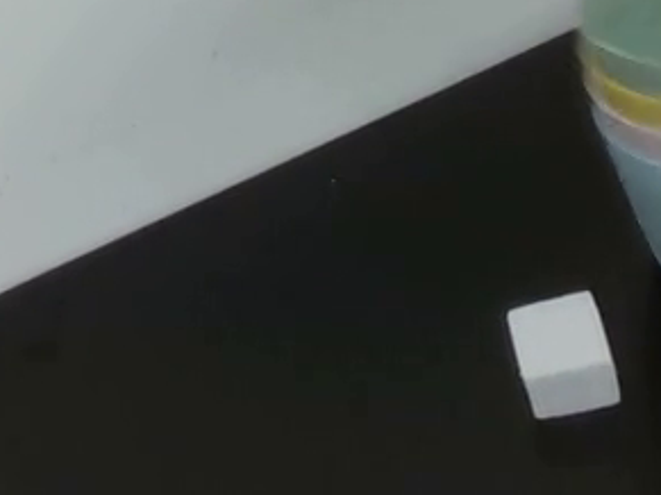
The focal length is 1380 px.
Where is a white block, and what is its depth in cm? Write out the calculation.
Position in the image: (559, 339)
Edge pixels: (548, 300), (578, 411)
Apparent size = sqrt((578 - 548)**2 + (411 - 300)**2) = 115 px
Physical size ~ 4.4 cm
Depth = focal length * physical size / apparent size = 1380 * 4.4 / 115 = 52.8 cm
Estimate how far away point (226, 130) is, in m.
0.686
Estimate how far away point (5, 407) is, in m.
0.633
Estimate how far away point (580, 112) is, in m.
0.671
